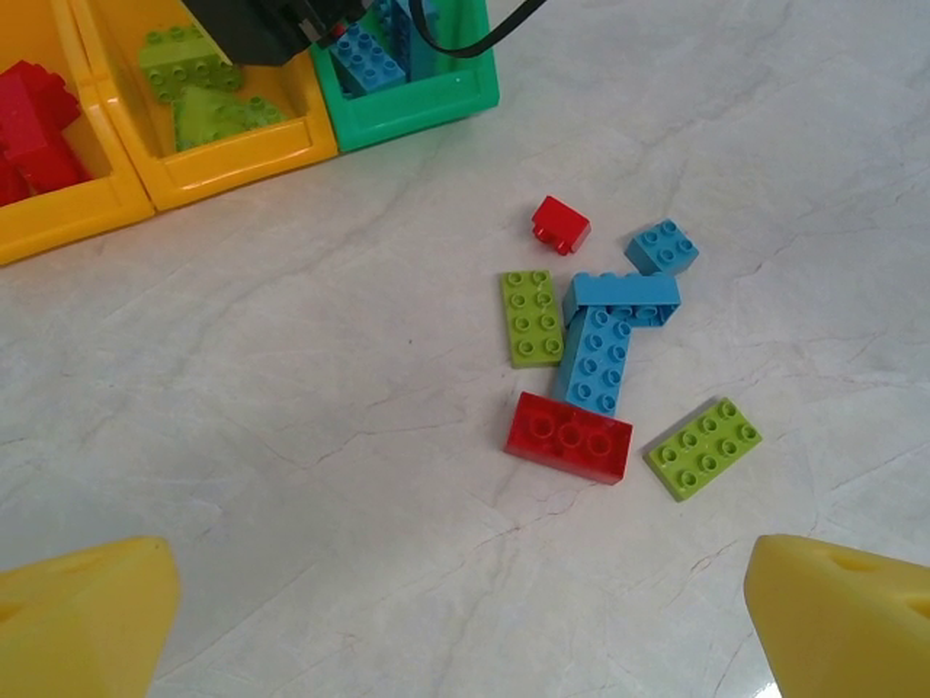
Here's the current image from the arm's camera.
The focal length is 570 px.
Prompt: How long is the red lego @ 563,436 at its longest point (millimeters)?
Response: about 63mm

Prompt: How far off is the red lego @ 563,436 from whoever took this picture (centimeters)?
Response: about 31.1cm

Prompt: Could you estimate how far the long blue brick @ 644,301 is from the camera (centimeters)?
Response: about 33.6cm

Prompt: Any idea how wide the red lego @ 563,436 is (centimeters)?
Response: about 3.4cm

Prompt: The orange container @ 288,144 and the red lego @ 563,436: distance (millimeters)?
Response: about 250mm

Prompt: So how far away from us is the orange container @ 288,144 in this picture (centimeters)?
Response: about 36.4cm

